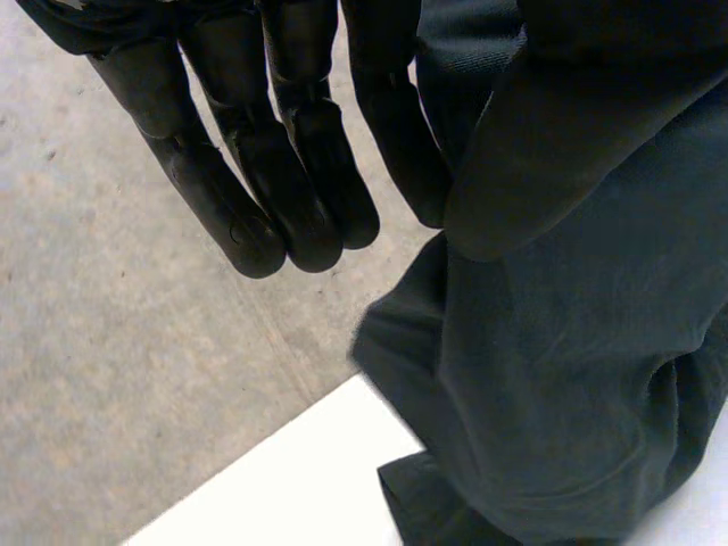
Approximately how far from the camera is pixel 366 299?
759 millimetres

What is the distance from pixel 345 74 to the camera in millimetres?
726
